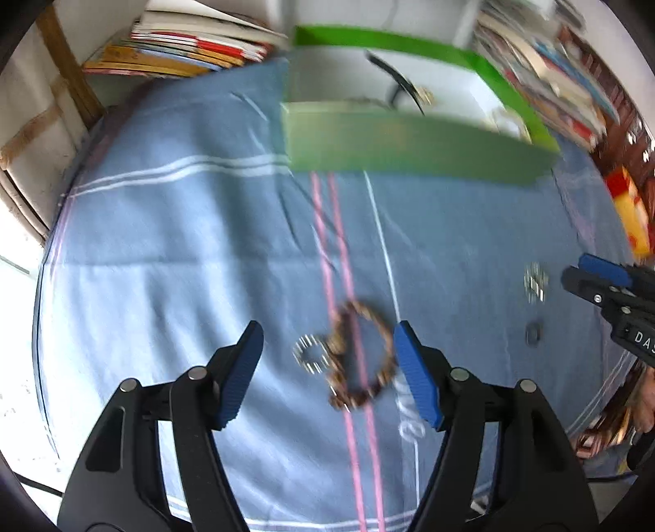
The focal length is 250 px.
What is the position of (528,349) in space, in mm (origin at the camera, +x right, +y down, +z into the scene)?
(179, 80, 160)

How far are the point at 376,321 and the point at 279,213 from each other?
0.109 meters

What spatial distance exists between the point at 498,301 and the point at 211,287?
9.03 inches

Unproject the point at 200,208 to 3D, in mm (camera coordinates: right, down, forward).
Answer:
(-106, -43, 189)

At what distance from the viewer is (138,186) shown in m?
0.200

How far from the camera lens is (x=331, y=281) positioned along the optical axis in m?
0.176

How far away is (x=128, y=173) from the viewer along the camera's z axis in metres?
0.206

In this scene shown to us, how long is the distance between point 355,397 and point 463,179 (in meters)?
0.219

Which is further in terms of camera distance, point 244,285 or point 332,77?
point 332,77

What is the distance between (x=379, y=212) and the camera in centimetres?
19.8

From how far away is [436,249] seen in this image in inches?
7.44

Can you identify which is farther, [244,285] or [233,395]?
[244,285]

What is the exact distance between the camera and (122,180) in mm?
203

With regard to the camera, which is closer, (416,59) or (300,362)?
(300,362)

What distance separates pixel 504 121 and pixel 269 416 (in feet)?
1.252

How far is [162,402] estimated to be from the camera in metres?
0.061

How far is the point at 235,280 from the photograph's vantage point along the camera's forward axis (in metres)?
0.172

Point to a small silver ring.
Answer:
[312,359]
